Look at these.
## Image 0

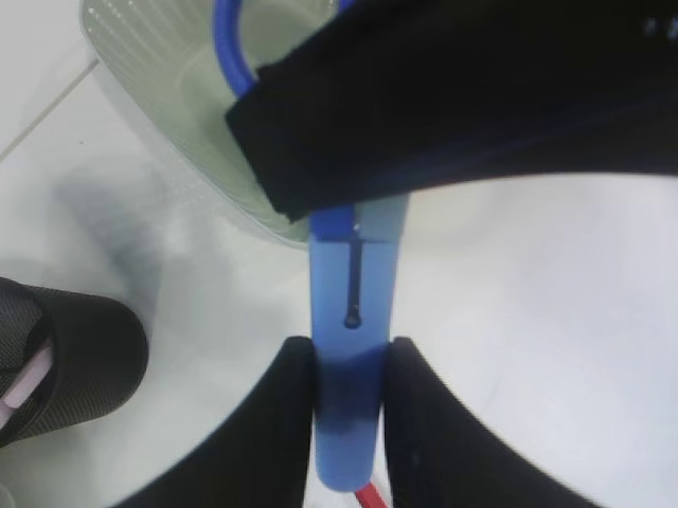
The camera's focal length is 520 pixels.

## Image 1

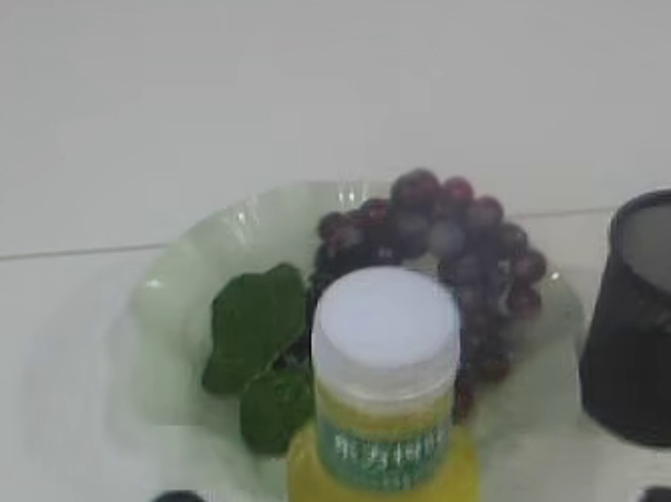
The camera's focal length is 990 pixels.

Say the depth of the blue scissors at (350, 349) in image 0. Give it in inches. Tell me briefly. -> Maybe 4.2 in.
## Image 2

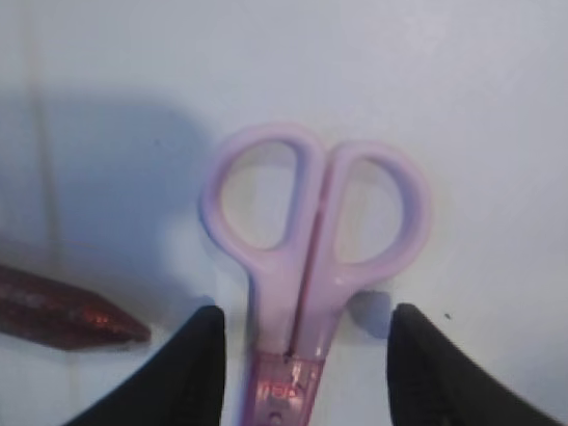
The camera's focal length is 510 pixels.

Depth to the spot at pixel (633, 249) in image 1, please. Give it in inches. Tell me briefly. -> Close to 18.6 in.
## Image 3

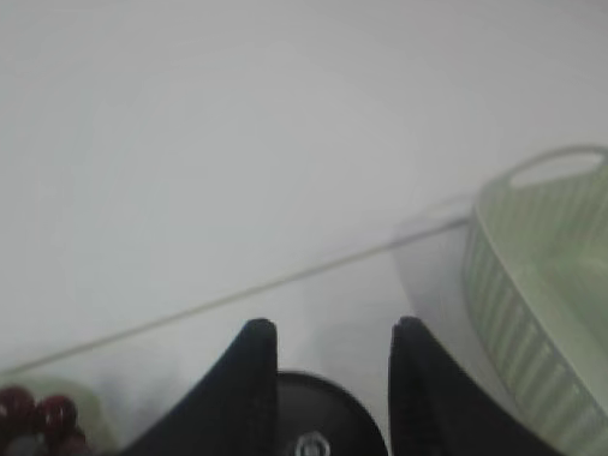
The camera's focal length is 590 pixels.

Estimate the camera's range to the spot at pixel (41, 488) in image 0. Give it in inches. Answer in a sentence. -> Its depth is about 13.0 in.
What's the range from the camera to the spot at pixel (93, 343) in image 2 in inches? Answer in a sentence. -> The spot at pixel (93, 343) in image 2 sits about 4.6 in away.
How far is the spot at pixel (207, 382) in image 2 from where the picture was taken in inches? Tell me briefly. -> Close to 3.9 in.
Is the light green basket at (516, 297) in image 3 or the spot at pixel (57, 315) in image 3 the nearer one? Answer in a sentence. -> The light green basket at (516, 297) in image 3 is nearer the lens.
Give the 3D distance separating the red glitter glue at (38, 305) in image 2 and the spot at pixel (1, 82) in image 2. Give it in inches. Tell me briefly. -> Roughly 1.9 in.
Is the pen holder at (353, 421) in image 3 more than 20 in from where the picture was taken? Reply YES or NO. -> NO.
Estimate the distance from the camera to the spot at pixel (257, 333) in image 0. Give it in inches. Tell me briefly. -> Maybe 13.5 in.
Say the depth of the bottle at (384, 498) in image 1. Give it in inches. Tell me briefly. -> Approximately 11.4 in.
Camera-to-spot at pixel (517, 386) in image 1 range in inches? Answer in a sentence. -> The spot at pixel (517, 386) in image 1 sits about 18.4 in away.
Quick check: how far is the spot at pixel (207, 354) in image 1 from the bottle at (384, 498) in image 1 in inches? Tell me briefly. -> ~8.5 in
